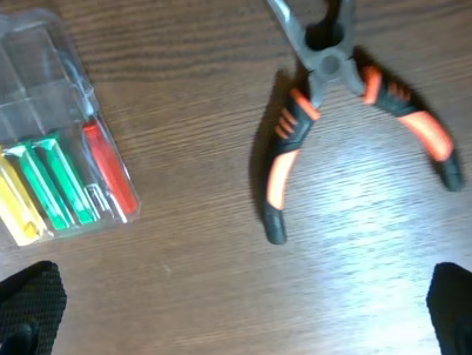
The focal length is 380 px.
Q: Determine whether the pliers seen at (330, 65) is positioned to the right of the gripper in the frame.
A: yes
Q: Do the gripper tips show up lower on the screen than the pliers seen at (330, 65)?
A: yes
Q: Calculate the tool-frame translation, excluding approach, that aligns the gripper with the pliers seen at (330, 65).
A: 4.1 centimeters to the right and 2.9 centimeters up
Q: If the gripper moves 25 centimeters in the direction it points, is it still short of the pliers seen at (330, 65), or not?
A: no
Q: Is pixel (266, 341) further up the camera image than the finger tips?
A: no
